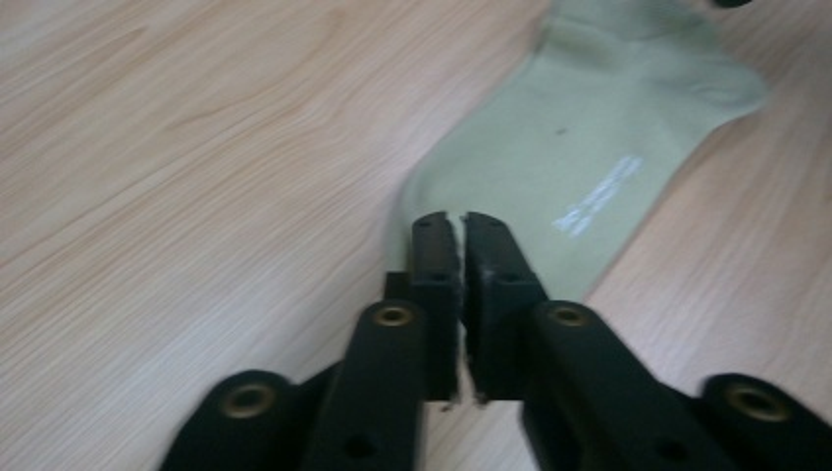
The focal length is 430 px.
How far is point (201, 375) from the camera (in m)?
0.147
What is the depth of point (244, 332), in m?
0.153
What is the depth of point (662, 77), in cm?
19.2
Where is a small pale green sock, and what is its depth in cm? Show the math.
Position in the image: (562, 157)
Endpoints: (495, 95), (636, 226)
Size in pixels = √((636 − 495)² + (226 − 95)²) = 192 px
Real size ≈ 8.1 cm
Depth = focal length × real size / size in pixels = 430 × 8.1 / 192 = 18.1 cm
